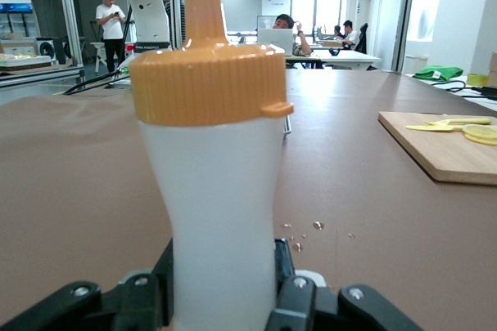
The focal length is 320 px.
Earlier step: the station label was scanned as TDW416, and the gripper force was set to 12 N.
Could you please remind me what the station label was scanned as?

TDW416

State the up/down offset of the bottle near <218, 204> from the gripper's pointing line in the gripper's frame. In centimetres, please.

4.5 cm up

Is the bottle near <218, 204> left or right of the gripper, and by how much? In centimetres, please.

0.1 cm left

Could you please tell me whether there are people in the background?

Yes, there are.

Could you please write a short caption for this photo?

Robot gripper at a squeeze bottle

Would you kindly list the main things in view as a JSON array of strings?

["squeeze bottle", "robot gripper", "brown table", "wooden board", "yellow slices", "water droplets", "people in the background"]

